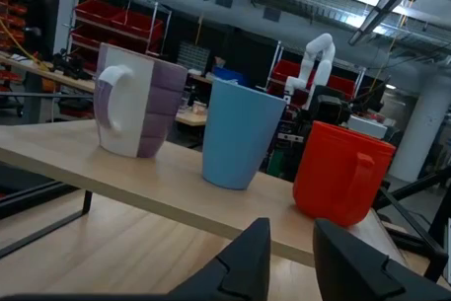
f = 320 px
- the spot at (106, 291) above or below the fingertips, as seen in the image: below
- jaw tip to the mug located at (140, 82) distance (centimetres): 25.5
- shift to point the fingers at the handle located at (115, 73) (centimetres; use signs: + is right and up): -14.6, 4.9
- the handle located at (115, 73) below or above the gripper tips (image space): above
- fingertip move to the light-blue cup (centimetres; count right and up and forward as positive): -3.3, 1.5, 21.0
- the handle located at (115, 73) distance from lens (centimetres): 28.1
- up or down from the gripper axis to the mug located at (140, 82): up
